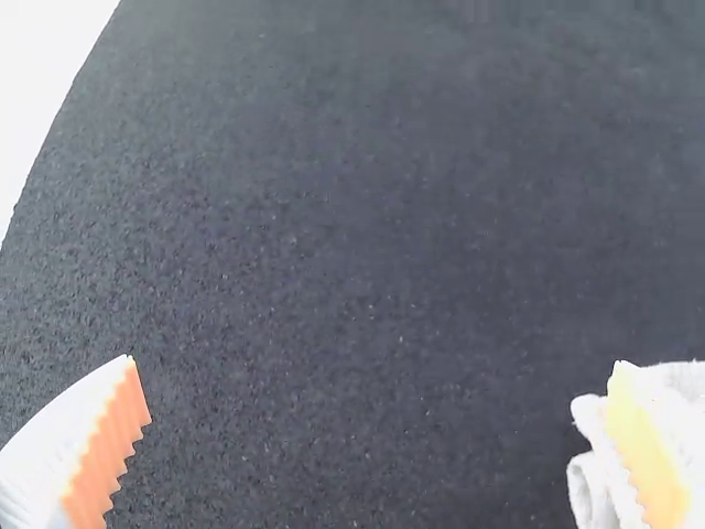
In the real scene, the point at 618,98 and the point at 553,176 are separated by 0.12 m, point to point.
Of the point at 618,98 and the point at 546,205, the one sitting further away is the point at 618,98.
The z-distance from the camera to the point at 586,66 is 0.42 m.
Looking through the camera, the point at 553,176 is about 0.34 m away.
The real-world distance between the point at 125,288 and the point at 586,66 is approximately 0.36 m.
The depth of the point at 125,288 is 0.28 m.
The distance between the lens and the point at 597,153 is 0.36 m.
